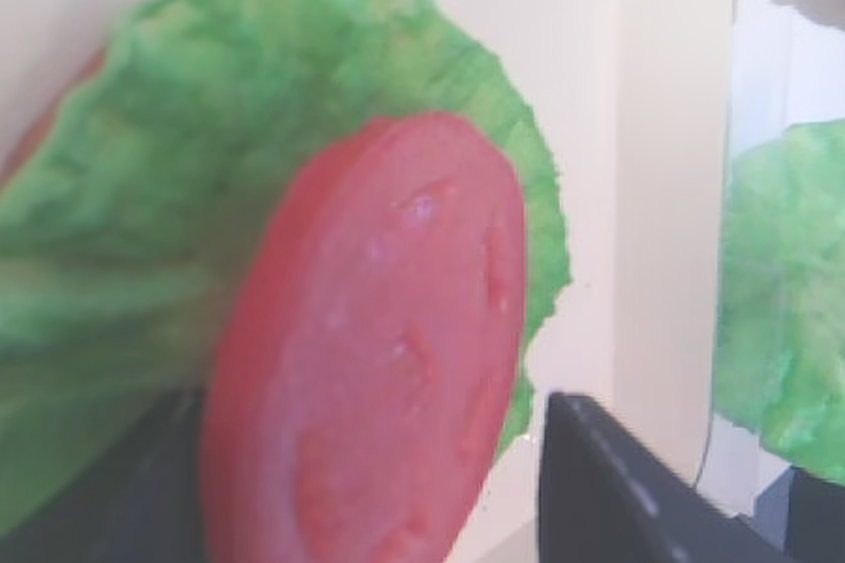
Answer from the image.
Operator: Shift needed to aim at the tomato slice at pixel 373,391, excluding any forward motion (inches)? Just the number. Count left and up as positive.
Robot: (0.0, 0.2)
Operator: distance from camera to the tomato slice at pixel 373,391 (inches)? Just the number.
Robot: 4.7
